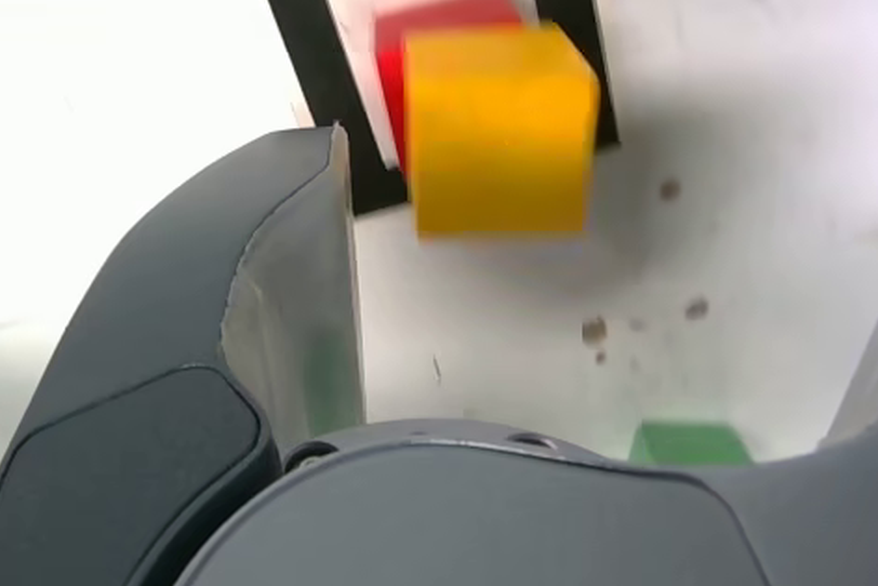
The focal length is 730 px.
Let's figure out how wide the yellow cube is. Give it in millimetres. Looks like 42mm.
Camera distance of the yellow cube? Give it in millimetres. 161mm or so.
